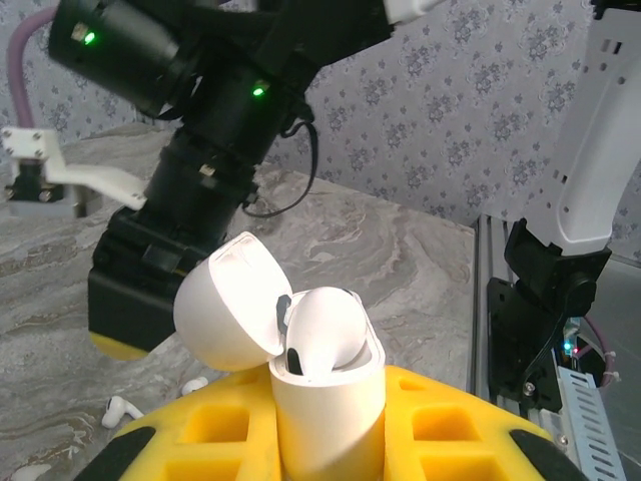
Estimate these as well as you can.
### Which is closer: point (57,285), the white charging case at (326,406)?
the white charging case at (326,406)

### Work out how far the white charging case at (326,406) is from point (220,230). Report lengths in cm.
~20.4 cm

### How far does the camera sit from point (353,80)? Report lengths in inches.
~27.7 in

